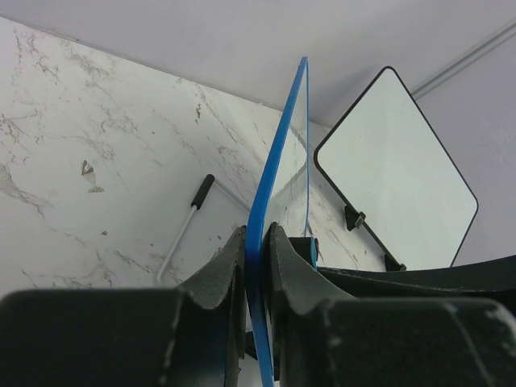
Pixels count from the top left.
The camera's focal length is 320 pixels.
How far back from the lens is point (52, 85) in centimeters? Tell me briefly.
I'd say 27.1 centimetres.
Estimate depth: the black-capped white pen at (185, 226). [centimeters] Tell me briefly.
Close to 30.2 centimetres.
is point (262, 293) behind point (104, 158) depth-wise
nope
